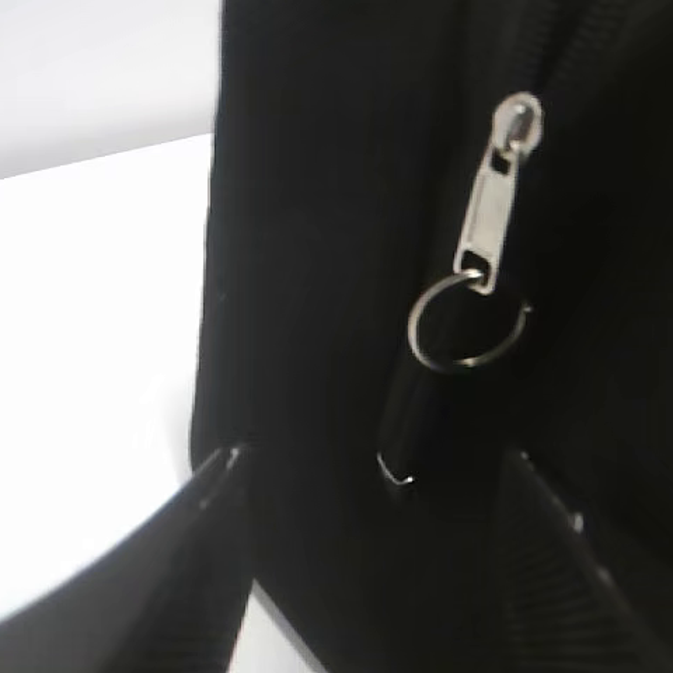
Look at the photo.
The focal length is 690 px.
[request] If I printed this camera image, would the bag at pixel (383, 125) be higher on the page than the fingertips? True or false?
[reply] True.
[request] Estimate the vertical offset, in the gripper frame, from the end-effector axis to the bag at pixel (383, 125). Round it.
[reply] Move the gripper 6 cm up.
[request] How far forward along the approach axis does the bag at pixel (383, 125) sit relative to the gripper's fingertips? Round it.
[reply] That'd be 2 cm.
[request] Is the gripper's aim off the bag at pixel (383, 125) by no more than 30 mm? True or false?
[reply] False
